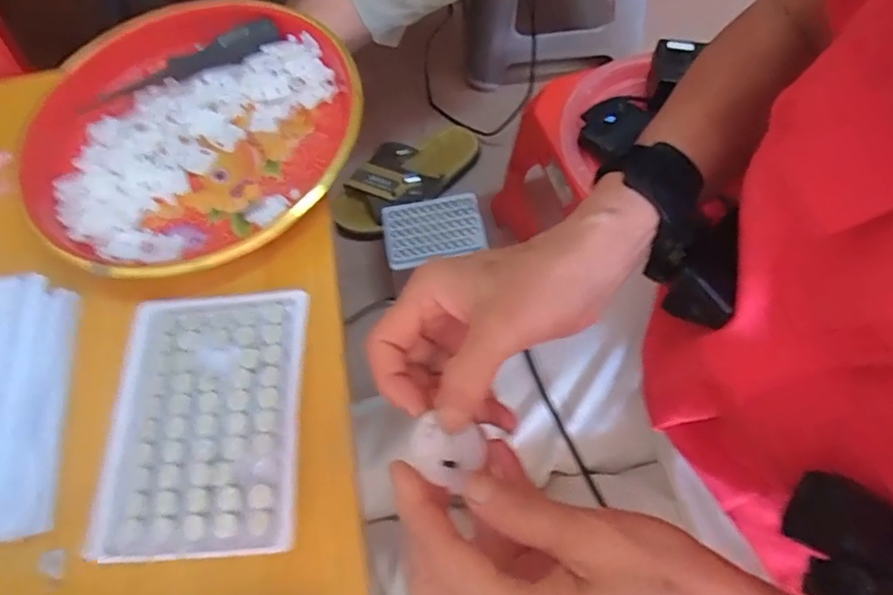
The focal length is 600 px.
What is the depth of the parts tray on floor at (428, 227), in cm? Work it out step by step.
Endpoints: (384, 242), (484, 221)
Physical span ≈ 13.9 cm
Apparent span = √((484 - 384)² + (242 - 221)²) = 102 px
Distance from the camera = focal length · physical span / apparent span = 600 · 13.9 / 102 = 81.8 cm
